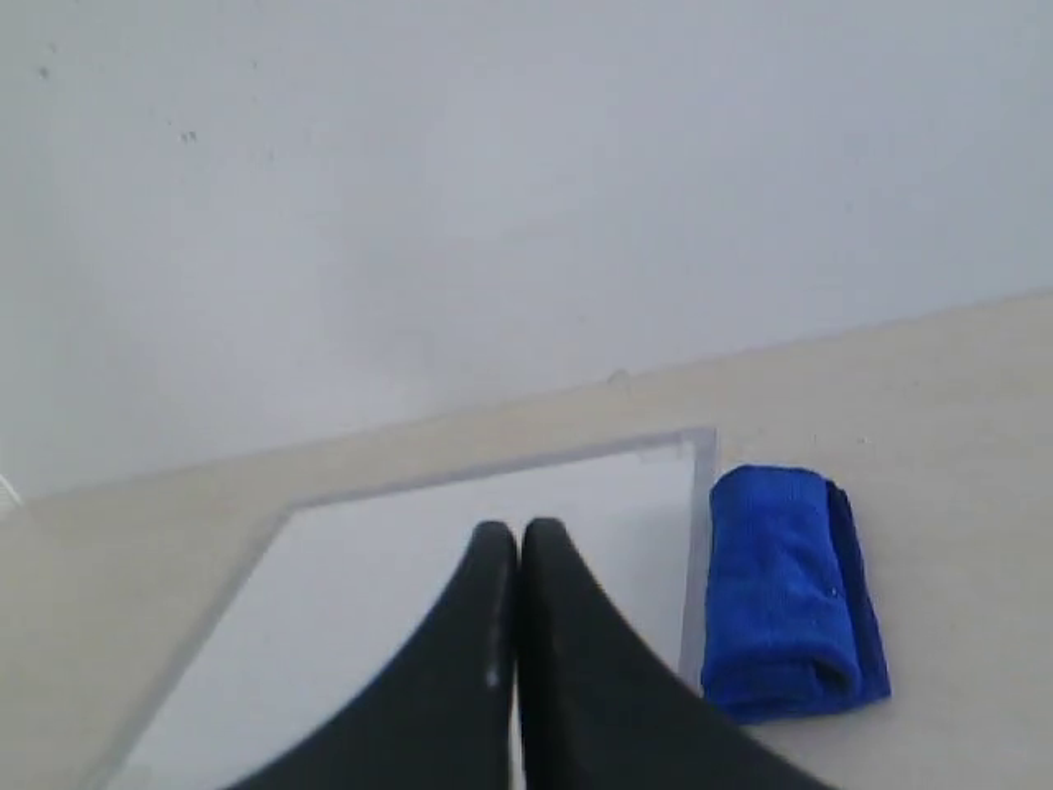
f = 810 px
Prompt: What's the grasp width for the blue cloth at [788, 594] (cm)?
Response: 8 cm

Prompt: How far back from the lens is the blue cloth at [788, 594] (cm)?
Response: I'd say 41 cm.

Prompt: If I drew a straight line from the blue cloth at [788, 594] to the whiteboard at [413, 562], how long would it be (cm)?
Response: Approximately 30 cm.

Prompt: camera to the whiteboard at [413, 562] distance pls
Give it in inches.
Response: About 24 in.

